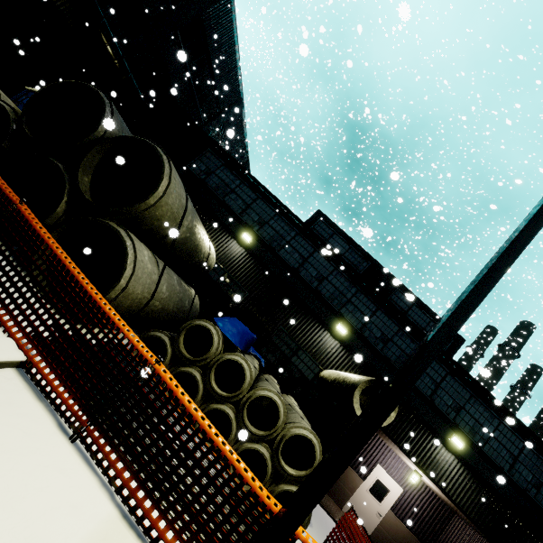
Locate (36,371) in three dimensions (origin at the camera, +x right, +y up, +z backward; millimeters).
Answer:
(-2789, -1184, -3460)

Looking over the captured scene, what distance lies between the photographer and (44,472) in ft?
9.01

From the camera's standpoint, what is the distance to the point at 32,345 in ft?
11.7

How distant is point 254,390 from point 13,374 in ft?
14.1

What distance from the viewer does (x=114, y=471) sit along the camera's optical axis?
3.18m

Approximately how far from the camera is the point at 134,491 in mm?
3130

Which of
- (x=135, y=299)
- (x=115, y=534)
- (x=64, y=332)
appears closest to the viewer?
(x=115, y=534)

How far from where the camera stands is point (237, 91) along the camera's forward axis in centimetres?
2335

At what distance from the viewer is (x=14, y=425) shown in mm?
2884

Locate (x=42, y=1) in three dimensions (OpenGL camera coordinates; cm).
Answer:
(-924, 1092, -1202)

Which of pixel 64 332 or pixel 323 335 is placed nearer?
pixel 64 332

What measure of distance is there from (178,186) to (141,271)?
7.26ft

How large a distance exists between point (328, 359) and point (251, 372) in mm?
6395

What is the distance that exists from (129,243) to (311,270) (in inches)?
350

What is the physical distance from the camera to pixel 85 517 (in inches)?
108

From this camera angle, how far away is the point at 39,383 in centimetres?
343

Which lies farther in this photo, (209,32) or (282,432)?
(209,32)

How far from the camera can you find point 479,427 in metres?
11.6

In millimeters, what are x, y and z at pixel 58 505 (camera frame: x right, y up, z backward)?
(-1920, -2107, -2601)

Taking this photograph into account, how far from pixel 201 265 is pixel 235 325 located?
3429 mm

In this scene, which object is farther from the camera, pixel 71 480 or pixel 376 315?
pixel 376 315

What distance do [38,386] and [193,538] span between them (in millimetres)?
2450

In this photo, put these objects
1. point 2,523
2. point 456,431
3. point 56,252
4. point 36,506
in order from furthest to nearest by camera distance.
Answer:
point 456,431, point 56,252, point 36,506, point 2,523
